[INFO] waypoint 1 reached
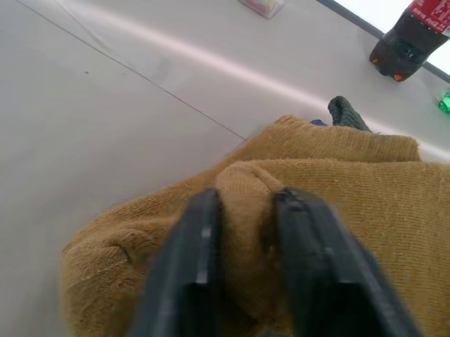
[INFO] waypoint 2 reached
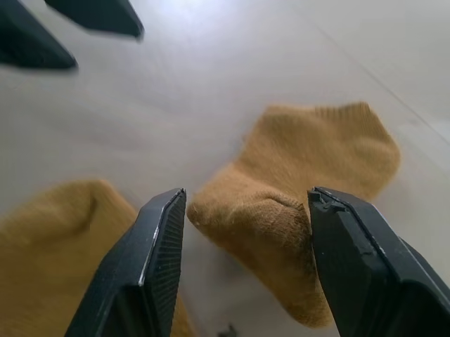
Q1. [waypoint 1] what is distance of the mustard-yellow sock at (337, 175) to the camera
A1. About 0.111 metres

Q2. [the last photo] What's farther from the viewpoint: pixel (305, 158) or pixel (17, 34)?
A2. Pixel (305, 158)

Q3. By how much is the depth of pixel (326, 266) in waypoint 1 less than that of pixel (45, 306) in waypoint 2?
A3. 0.041 metres

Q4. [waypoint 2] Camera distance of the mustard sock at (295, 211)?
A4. About 0.090 metres

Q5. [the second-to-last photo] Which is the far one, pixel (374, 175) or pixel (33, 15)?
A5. Pixel (33, 15)

